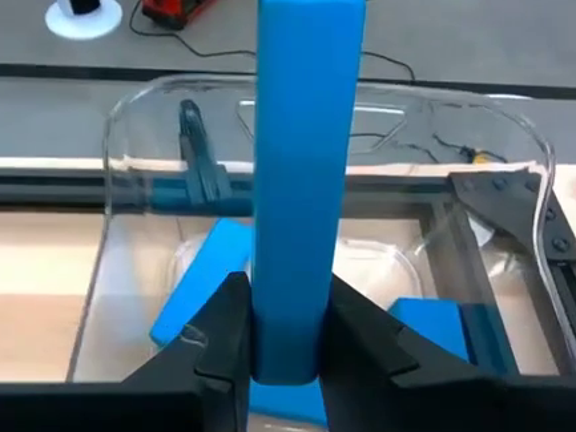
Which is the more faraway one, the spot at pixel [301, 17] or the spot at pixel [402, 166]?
Of the spot at pixel [301, 17] and the spot at pixel [402, 166], the one farther from the camera is the spot at pixel [402, 166].

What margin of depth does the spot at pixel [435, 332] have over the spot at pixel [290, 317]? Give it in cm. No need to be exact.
The depth gap between the spot at pixel [290, 317] and the farther spot at pixel [435, 332] is 12 cm.

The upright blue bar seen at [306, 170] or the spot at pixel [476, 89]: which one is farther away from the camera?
Measured from the camera, the farther of the upright blue bar seen at [306, 170] and the spot at pixel [476, 89] is the spot at pixel [476, 89].

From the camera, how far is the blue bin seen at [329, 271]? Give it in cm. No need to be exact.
From the lens, the blue bin seen at [329, 271] is about 8 cm away.

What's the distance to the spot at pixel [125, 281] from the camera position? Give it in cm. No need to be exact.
Seen from the camera, the spot at pixel [125, 281] lies at a depth of 23 cm.

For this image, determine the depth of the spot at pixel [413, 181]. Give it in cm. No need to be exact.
Relative to the camera, the spot at pixel [413, 181] sits at a depth of 27 cm.

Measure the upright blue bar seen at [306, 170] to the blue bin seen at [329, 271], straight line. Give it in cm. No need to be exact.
A straight line from the upright blue bar seen at [306, 170] to the blue bin seen at [329, 271] would be 2 cm long.

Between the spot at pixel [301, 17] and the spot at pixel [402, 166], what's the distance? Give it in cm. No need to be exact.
A straight line from the spot at pixel [301, 17] to the spot at pixel [402, 166] would be 21 cm long.

